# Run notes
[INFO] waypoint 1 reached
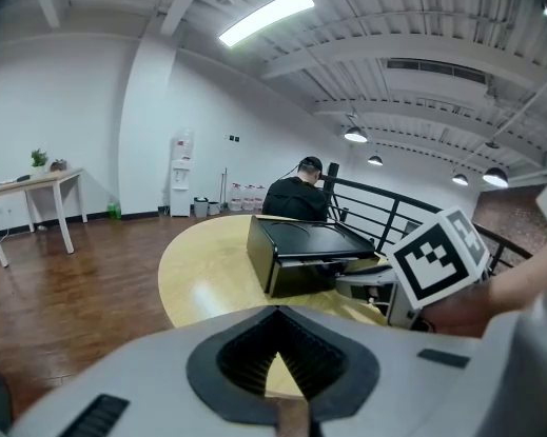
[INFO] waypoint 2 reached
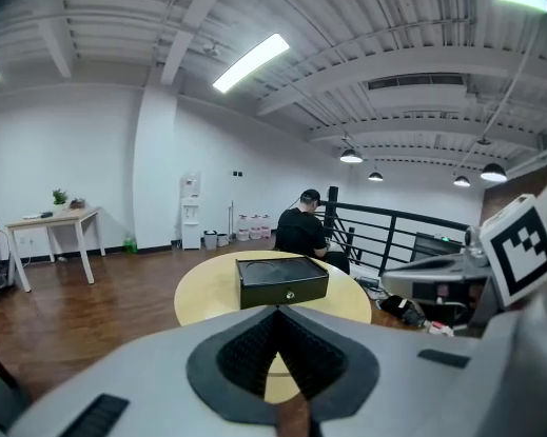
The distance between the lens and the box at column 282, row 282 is 360 millimeters.
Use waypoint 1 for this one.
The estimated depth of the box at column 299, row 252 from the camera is 239 millimeters.
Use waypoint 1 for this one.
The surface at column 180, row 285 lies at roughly 223 millimeters from the camera.
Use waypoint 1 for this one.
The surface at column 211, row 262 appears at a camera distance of 300 millimeters.
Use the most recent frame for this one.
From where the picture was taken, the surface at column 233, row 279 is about 497 millimeters away.
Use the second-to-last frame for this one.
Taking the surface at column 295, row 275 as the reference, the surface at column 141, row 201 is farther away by 1706 millimeters.
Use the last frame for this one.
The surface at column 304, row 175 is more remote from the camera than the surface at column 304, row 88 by 2221 millimeters.
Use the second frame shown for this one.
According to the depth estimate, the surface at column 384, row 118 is 2753 millimeters from the camera.
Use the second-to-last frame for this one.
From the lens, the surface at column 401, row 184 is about 4479 millimeters away.
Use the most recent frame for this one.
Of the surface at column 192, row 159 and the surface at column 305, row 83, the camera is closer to the surface at column 305, row 83.
